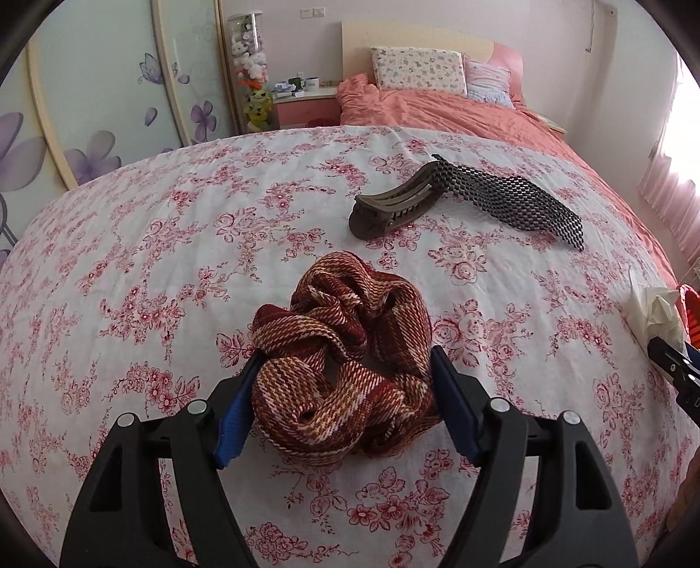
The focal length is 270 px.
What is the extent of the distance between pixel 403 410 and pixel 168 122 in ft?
5.076

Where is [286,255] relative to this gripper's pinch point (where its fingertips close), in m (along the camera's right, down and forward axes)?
(-0.038, -0.053, 0.033)

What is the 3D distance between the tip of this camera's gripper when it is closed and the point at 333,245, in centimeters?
7.1

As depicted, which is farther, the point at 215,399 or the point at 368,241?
the point at 368,241

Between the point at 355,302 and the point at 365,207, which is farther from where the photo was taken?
the point at 365,207

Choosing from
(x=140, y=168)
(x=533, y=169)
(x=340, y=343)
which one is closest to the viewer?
(x=340, y=343)

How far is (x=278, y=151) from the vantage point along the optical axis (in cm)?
26.2

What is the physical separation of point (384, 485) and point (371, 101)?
1.500 metres

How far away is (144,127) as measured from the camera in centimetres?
78.9

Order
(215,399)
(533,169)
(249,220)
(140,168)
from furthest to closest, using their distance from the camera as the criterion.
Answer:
(140,168), (533,169), (249,220), (215,399)

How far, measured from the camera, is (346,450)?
0.237 feet

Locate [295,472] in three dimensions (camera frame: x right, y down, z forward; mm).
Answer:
(-22, 77, 90)

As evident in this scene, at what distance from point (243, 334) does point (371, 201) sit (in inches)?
4.28

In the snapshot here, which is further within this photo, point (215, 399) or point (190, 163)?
point (190, 163)

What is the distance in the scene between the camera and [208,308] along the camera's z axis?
0.139 metres

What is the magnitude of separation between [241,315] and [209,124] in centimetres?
184.9

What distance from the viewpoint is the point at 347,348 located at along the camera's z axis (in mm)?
98

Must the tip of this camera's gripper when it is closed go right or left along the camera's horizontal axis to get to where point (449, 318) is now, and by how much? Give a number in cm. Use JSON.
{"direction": "right", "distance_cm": 5.3}

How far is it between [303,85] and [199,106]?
0.748 m

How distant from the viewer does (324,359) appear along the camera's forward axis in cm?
9.2

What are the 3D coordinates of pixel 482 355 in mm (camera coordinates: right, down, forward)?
(67, 36, 121)

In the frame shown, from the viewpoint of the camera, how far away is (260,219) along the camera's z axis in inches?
7.35

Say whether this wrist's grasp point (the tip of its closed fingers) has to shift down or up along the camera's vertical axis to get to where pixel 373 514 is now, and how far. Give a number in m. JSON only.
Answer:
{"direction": "down", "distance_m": 0.057}

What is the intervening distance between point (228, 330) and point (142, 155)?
1.254 metres

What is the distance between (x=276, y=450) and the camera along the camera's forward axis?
96 mm

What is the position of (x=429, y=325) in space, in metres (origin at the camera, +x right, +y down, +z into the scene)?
(0.033, 0.017, 0.108)

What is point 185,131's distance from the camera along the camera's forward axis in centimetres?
109.2
